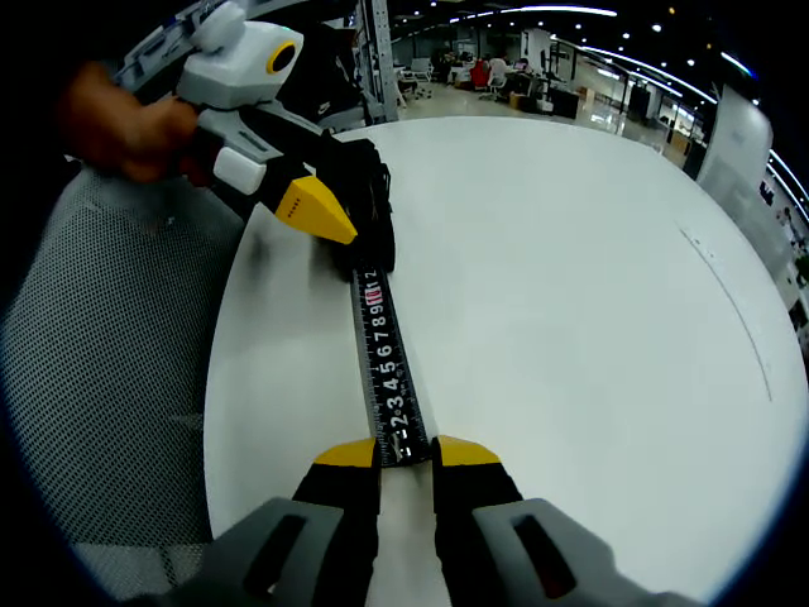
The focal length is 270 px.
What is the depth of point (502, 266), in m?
0.195
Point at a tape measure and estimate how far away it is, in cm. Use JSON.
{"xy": [395, 414], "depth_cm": 12.4}
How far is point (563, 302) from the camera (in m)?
0.172
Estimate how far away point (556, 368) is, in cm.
14.5
